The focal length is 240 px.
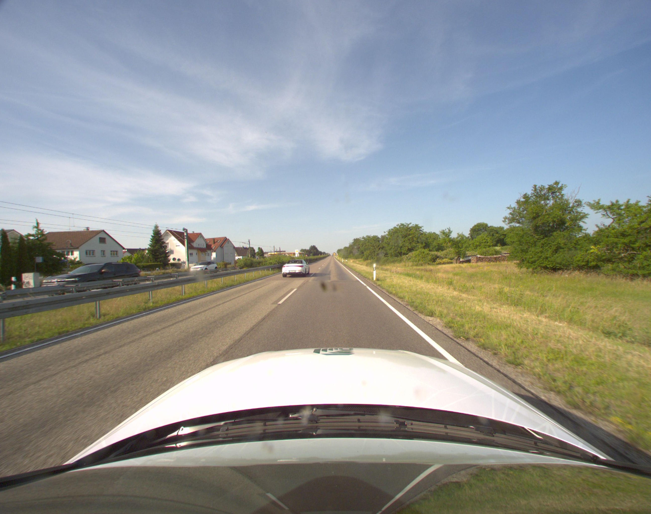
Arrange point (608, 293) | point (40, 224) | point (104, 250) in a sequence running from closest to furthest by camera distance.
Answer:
point (608, 293)
point (40, 224)
point (104, 250)

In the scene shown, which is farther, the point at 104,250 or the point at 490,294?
the point at 104,250

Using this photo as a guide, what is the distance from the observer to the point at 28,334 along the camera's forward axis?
207 inches

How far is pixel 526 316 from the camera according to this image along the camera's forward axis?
23.0 feet

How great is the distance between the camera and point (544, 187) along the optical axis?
19.4 metres

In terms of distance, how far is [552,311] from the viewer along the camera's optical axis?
7770 millimetres

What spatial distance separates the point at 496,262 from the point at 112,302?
42.7 metres

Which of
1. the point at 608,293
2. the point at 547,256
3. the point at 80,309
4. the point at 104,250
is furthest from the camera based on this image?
the point at 104,250

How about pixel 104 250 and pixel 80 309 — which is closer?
pixel 80 309

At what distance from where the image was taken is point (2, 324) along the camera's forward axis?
495cm

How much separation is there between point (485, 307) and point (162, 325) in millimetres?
8970

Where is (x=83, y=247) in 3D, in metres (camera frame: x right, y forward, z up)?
(-49.53, 48.83, 1.65)

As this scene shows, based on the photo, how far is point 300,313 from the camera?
6.72 m

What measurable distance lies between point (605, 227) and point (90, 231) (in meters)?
78.4

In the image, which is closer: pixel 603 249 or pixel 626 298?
pixel 626 298

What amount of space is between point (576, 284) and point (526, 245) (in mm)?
5826

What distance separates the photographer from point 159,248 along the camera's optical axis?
54.2 metres

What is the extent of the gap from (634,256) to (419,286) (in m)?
12.3

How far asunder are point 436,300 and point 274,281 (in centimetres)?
1063

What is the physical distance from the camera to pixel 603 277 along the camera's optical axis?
14882 millimetres

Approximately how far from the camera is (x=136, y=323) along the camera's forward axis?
6048mm

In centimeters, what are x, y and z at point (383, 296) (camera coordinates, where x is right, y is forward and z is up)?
(202, 921, -154)

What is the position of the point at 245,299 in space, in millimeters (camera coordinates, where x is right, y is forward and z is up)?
(-3230, 9254, -1638)
